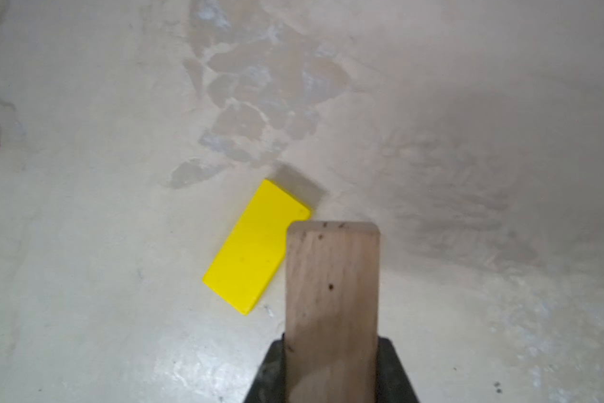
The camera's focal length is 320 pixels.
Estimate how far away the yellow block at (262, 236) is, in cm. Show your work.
Physical size: about 6.0 cm
Endpoints: (224, 298), (289, 194)
Apparent size = sqrt((289 - 224)^2 + (298 - 194)^2) = 123 px
Distance = focal length * physical size / apparent size = 320 * 6.0 / 123 = 15.6 cm
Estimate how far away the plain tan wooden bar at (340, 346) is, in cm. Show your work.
Physical size: about 2.3 cm
Endpoints: (285, 345), (376, 347)
Apparent size = sqrt((376 - 285)^2 + (347 - 345)^2) = 91 px
Distance = focal length * physical size / apparent size = 320 * 2.3 / 91 = 8.1 cm
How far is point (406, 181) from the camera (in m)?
0.17
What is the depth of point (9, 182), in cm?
20.1
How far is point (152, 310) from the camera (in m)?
0.18
